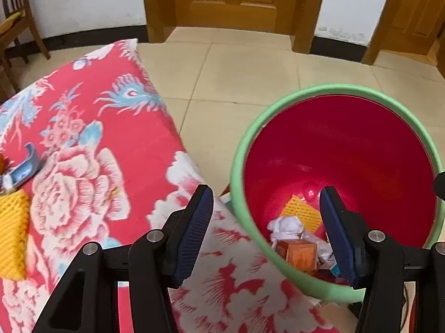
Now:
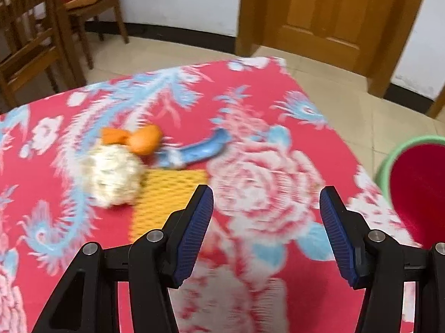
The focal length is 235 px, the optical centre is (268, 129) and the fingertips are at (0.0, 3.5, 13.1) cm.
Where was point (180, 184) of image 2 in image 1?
[8, 208]
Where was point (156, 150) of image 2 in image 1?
out of view
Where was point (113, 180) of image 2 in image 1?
out of view
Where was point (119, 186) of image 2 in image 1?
out of view
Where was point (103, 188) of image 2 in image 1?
out of view
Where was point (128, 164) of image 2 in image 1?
out of view
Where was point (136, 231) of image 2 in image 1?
out of view
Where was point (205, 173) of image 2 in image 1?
[26, 192]
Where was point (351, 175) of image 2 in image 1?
[165, 168]
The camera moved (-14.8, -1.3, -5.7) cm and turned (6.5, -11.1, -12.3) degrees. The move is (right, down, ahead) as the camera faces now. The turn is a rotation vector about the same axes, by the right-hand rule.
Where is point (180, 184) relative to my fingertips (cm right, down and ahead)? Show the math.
Same point in image 1: (8, 208)
Lens distortion: too large to triangulate
Depth ≈ 19.3 cm
Right of the camera ≈ -7.8 cm
Down from the camera ≈ 4.8 cm
From the fingertips = (right, down, depth) - fingertips = (-7.8, 4.8, 19.3) - (0.0, 3.5, 13.1) = (-7.8, 1.3, 6.2) cm
Would the fingertips close on that exact spot? no
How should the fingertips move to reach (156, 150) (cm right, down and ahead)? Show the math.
Same point in image 1: out of view, so can't triangulate
Depth ≈ 21.5 cm
Right of the camera ≈ -11.2 cm
Down from the camera ≈ 2.1 cm
From the fingertips = (right, down, depth) - fingertips = (-11.2, 2.1, 21.5) - (0.0, 3.5, 13.1) = (-11.2, -1.4, 8.4) cm
Would the fingertips close on that exact spot? no
